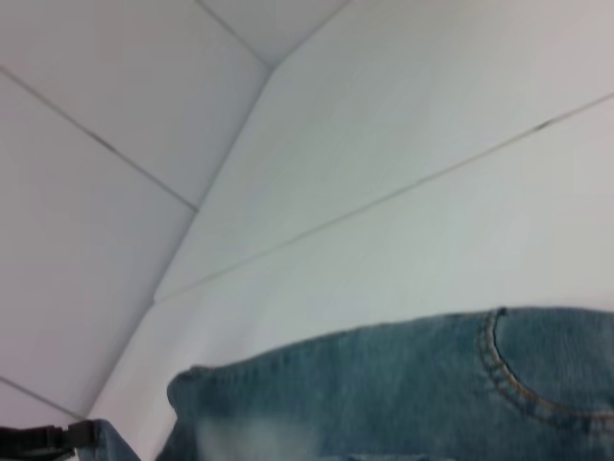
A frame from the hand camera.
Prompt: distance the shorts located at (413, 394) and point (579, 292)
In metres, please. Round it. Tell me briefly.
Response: Measured in 3D, the distance from the shorts located at (413, 394) to point (579, 292) is 0.11 metres.

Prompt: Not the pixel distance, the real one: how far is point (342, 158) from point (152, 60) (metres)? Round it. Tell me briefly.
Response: A string stretched from point (342, 158) to point (152, 60) would measure 0.53 metres.

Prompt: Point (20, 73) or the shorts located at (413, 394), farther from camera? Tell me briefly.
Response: For point (20, 73) versus the shorts located at (413, 394), the deeper object is point (20, 73).

